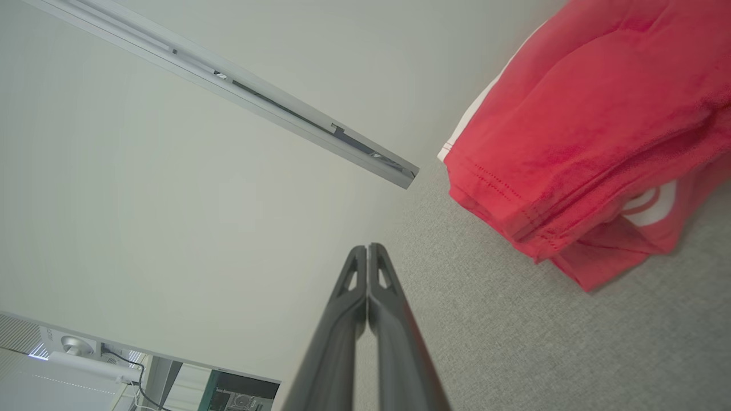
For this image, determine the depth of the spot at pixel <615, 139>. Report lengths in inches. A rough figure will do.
From where the picture was taken, the spot at pixel <615, 139> is about 5 inches away.
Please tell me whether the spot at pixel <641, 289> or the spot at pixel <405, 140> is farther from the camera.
From the camera's viewpoint, the farther of the spot at pixel <641, 289> and the spot at pixel <405, 140> is the spot at pixel <405, 140>.
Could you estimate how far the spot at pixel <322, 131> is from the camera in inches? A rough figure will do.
From where the picture was taken, the spot at pixel <322, 131> is about 28 inches away.
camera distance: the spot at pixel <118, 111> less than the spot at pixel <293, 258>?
yes
